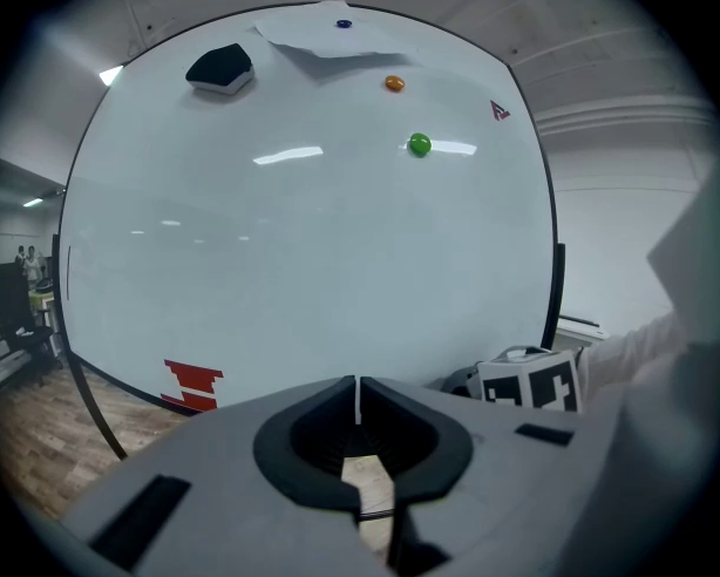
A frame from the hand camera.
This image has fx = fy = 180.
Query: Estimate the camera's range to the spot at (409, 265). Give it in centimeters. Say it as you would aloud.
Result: twenty-one centimetres
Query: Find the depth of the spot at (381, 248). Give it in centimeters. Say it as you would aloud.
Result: twenty centimetres
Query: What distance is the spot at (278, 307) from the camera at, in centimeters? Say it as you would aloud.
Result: nineteen centimetres
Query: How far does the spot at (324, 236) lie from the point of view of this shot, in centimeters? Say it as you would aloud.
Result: nineteen centimetres
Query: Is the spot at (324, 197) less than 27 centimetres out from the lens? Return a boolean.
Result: true
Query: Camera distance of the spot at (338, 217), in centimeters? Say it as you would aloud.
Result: nineteen centimetres
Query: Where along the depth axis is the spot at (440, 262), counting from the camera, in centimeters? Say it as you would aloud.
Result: twenty-one centimetres
